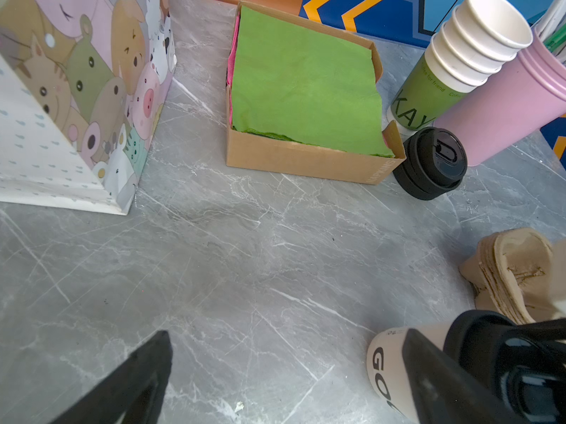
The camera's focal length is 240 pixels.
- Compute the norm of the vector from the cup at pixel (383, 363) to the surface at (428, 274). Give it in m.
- 0.139 metres
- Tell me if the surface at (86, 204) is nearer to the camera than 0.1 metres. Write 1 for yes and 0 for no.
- 0
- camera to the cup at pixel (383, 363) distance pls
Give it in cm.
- 20.8 centimetres
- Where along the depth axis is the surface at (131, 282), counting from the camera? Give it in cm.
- 21.1 centimetres
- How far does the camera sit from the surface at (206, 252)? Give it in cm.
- 23.6 centimetres
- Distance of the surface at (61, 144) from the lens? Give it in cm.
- 13.7 centimetres
